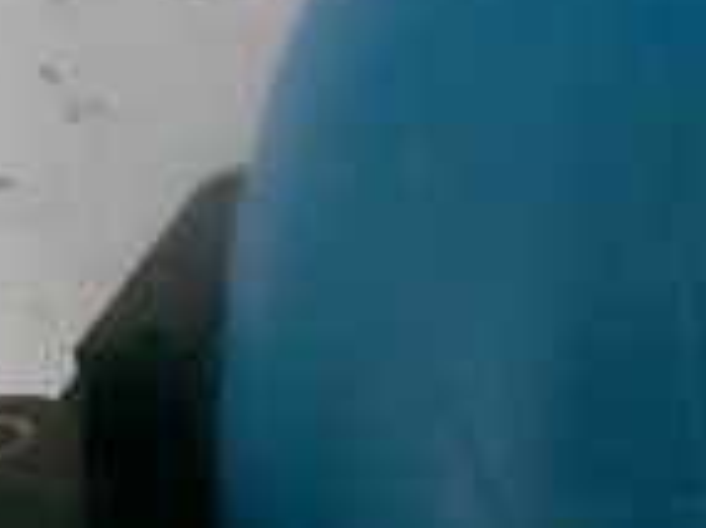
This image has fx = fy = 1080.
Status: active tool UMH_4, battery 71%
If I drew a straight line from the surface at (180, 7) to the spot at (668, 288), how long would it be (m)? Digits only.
0.166
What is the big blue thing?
It is a smooth object with a curved edge, but too little of it shows to say exactly what it is.
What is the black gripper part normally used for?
Grasping and holding objects
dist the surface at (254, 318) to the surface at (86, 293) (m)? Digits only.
0.164
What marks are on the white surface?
It has a few small, scattered dark and brownish specks.
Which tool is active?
UMH_4
